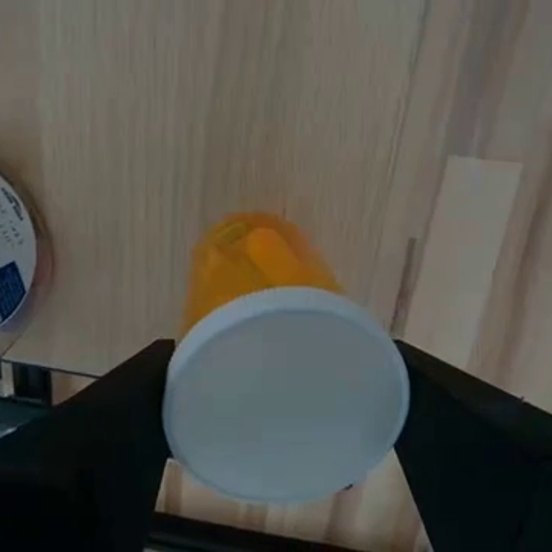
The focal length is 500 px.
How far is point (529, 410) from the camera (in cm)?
7.3
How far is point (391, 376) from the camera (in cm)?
8.8
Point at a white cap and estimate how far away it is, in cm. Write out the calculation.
Pixel: (287, 397)
Edge pixels: (166, 394), (408, 394)
Apparent size = 408 - 166 = 242 px
Real size ≈ 4.4 cm
Distance = focal length · real size / apparent size = 500 · 4.4 / 242 = 9.1 cm
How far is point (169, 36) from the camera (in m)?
0.149
